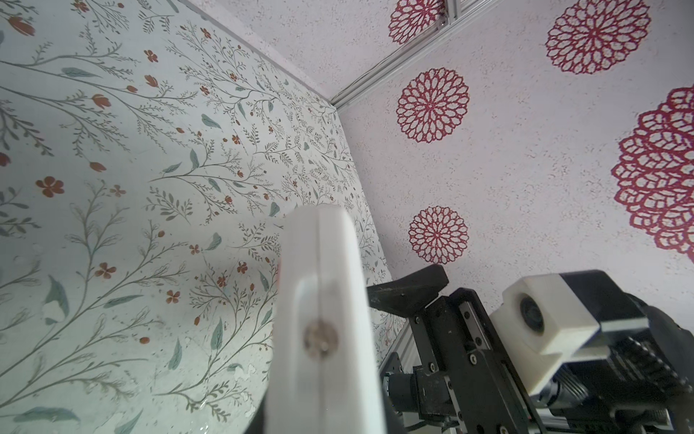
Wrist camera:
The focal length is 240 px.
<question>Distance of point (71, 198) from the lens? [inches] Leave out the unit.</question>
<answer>8.5</answer>
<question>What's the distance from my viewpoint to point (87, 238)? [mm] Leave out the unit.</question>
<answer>217</answer>
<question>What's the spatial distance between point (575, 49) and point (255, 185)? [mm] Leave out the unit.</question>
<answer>804</answer>
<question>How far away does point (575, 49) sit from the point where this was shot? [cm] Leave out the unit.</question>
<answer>58.0</answer>
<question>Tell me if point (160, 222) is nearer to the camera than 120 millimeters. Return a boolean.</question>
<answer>False</answer>
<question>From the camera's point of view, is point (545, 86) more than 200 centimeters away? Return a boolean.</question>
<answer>False</answer>
